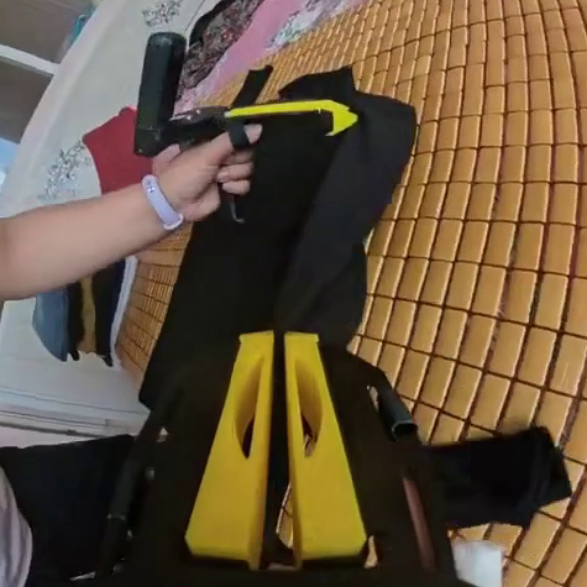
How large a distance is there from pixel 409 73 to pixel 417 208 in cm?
18.8

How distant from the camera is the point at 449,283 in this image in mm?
253

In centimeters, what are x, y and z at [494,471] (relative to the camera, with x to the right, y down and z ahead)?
(13.0, 10.9, 18.0)

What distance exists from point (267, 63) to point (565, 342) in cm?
74.4

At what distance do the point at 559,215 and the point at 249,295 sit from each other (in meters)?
0.349

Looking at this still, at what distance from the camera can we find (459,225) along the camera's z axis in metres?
0.259

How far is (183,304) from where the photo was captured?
58.2cm

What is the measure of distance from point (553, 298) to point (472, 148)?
151mm

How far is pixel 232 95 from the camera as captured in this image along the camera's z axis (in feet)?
2.447

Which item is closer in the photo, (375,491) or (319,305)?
(375,491)

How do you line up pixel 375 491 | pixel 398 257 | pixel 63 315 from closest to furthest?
pixel 375 491 → pixel 398 257 → pixel 63 315

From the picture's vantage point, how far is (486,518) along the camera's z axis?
0.170m

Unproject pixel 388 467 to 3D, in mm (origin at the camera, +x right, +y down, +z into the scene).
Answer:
(21, 38, 68)

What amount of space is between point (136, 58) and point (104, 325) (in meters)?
1.123

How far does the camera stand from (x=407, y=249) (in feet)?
0.952

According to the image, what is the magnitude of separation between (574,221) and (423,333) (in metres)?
0.139

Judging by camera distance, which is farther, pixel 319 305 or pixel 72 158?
pixel 72 158

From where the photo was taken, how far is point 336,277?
1.045 ft

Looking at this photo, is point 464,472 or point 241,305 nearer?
point 464,472

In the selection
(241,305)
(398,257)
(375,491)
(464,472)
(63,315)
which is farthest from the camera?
(63,315)

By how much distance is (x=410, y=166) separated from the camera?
314mm

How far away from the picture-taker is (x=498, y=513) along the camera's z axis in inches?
6.54

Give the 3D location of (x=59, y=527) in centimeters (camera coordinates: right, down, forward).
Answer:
(-30.1, 29.3, 31.6)
